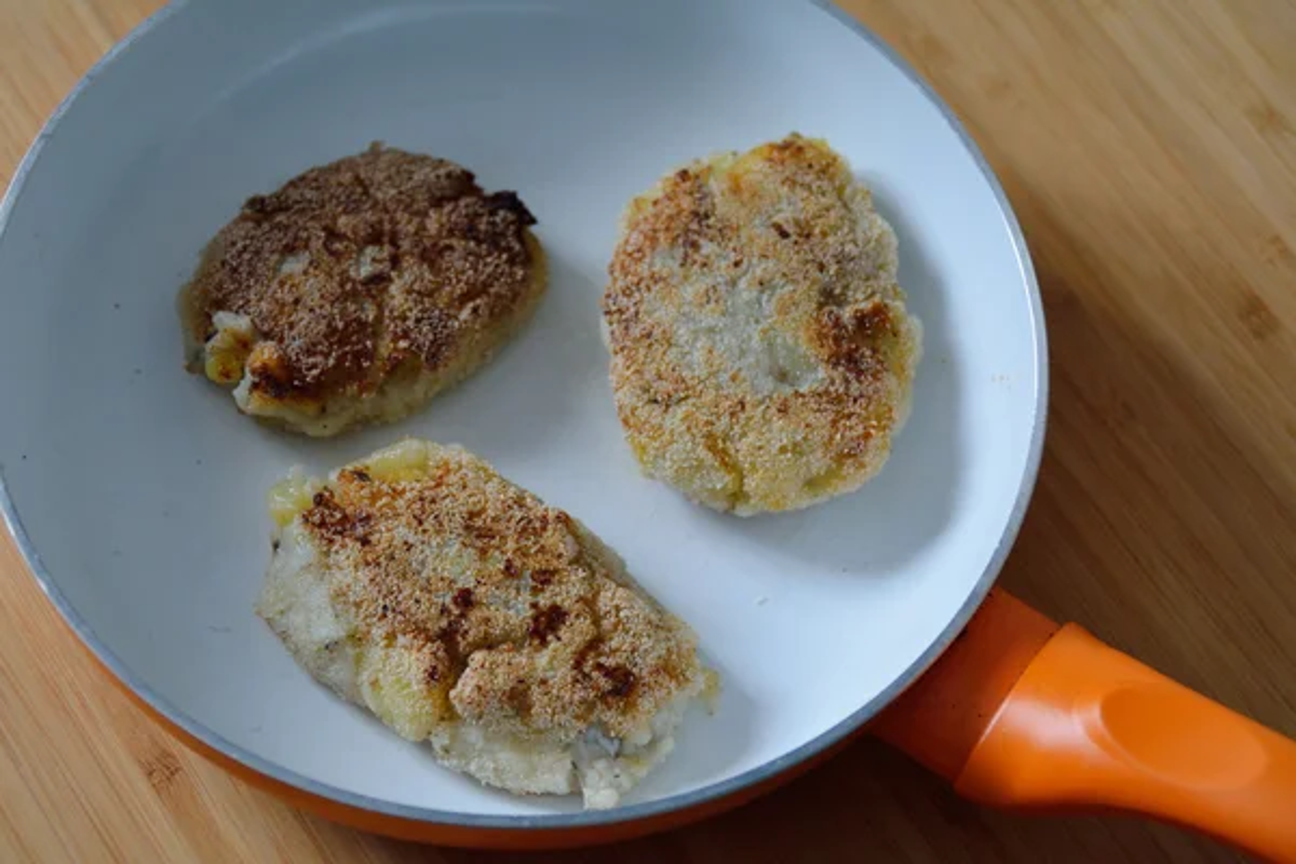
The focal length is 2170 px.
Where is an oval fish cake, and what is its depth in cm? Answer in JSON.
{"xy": [478, 623], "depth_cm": 49.2}
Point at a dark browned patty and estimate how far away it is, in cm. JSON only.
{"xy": [359, 288], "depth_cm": 53.0}
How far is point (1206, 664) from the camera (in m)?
0.517
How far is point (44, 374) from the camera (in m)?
0.514
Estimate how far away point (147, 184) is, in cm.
53.8
